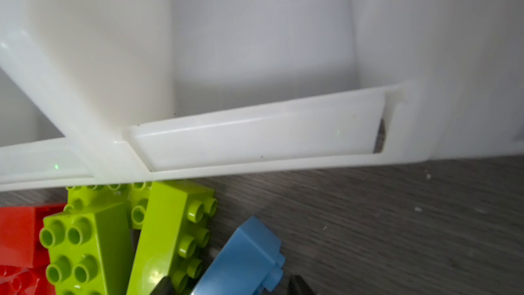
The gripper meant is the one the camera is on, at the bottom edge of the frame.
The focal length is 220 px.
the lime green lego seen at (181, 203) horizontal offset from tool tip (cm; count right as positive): -2.1
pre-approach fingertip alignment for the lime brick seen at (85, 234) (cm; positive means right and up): (-6.3, 1.7)
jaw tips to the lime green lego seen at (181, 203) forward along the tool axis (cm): 1.7
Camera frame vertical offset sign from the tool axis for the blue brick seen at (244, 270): up
